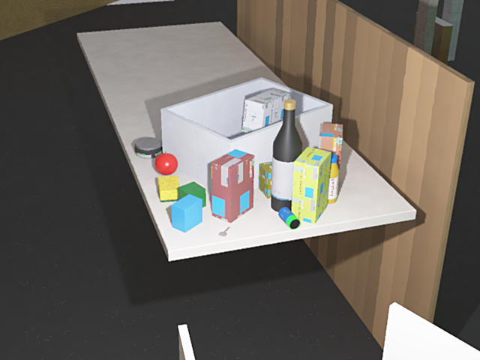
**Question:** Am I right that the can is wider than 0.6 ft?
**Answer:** No.

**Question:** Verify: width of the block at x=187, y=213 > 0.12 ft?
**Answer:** Yes.

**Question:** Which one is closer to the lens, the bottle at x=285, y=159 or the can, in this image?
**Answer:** The bottle.

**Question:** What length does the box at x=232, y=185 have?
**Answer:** 0.6 ft.

